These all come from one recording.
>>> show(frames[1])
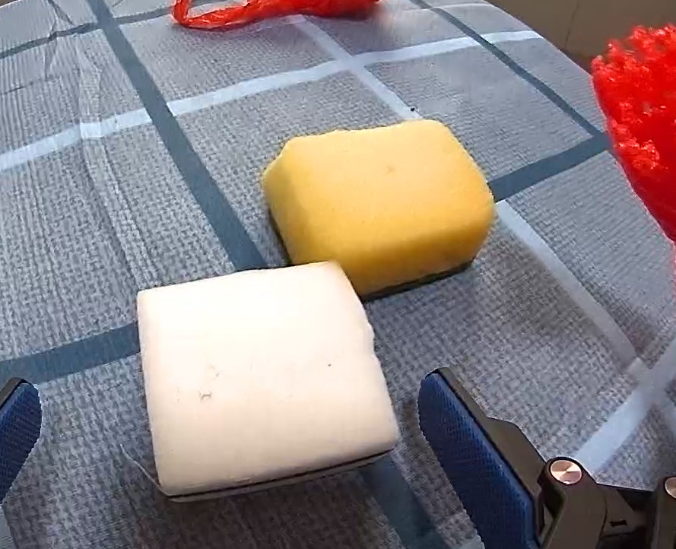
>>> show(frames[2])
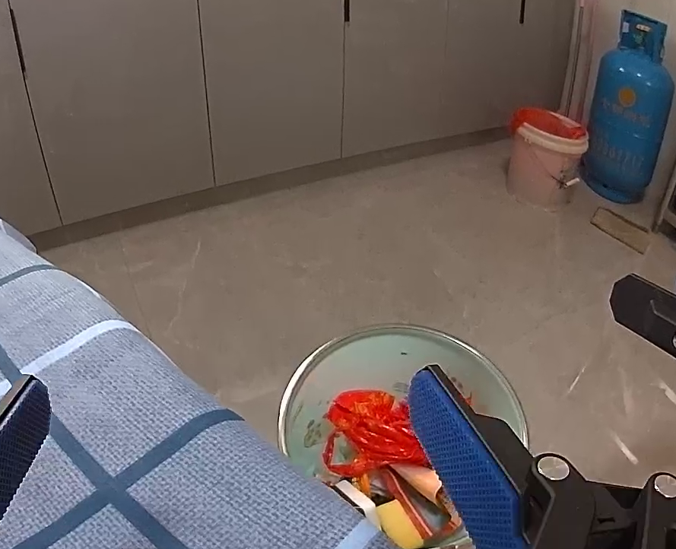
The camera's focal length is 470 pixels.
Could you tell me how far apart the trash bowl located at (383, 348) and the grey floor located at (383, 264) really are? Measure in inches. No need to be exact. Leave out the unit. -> 28
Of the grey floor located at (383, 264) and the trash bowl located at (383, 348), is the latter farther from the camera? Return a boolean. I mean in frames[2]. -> False
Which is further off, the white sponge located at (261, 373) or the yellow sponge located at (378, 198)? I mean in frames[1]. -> yellow sponge
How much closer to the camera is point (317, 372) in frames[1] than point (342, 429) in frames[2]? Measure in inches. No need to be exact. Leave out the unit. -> 13
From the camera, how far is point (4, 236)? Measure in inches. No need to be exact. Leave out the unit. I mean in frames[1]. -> 6
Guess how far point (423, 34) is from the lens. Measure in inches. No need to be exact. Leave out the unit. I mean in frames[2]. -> 51
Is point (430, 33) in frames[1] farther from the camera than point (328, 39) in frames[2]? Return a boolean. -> False
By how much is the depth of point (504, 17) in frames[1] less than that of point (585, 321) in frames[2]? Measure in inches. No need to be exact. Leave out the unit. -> 30
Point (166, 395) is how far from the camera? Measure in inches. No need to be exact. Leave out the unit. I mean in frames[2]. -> 10
